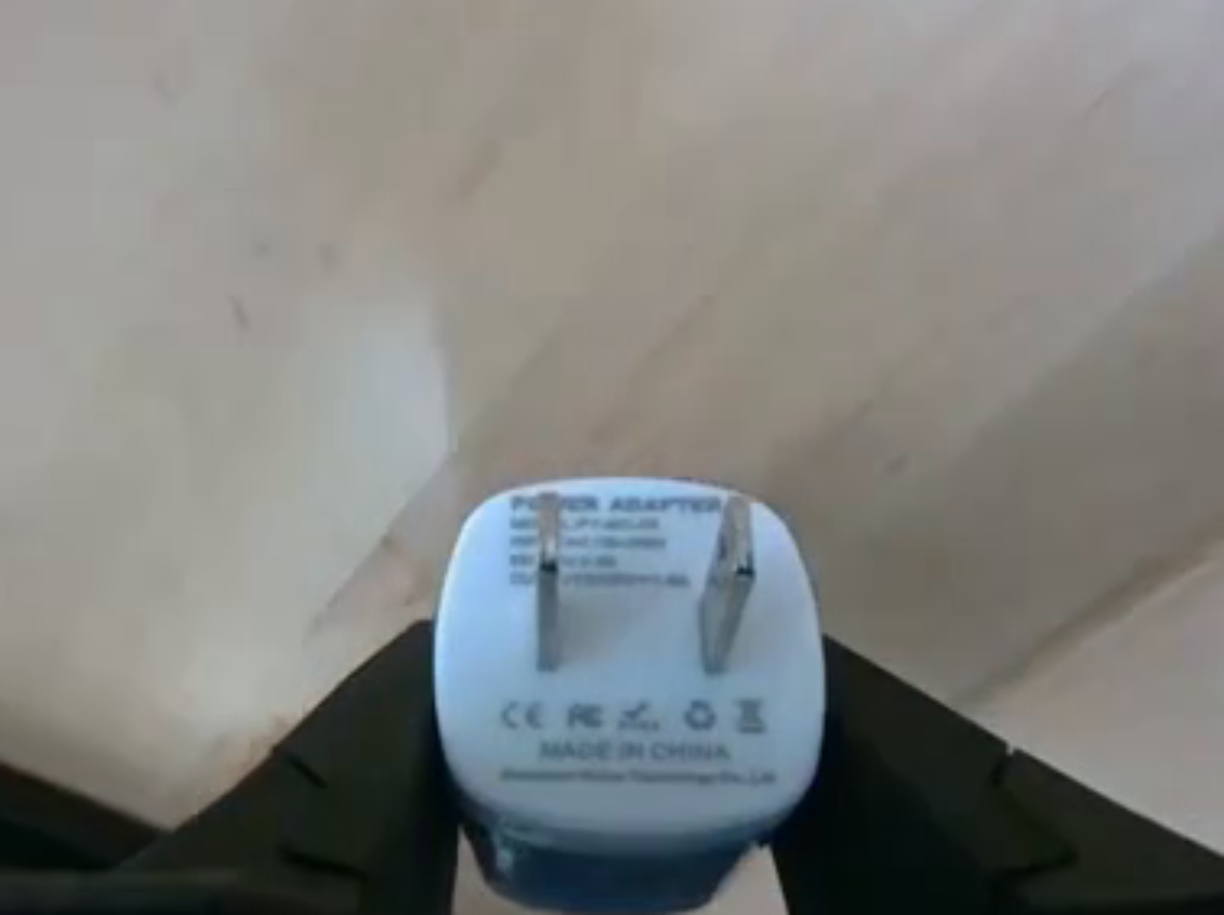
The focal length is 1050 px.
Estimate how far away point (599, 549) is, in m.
0.086
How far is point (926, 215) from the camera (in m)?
0.098
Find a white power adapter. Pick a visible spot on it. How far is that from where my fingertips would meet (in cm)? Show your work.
Where the fingertips would meet: at (616, 657), depth ~ 11.0 cm
White power adapter: at (628, 611), depth ~ 8.4 cm
Forward = object depth - fingertip depth = 8.4 - 11.0 = -2.6 cm
Right of the fingertips ~ -0.1 cm
Down from the fingertips ~ -0.8 cm
Straight-line distance = sqrt(forward**2 + right**2 + down**2) = sqrt((-2.6)**2 + (-0.1)**2 + (-0.8)**2) = 2.7 cm
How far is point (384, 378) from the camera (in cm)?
10.9
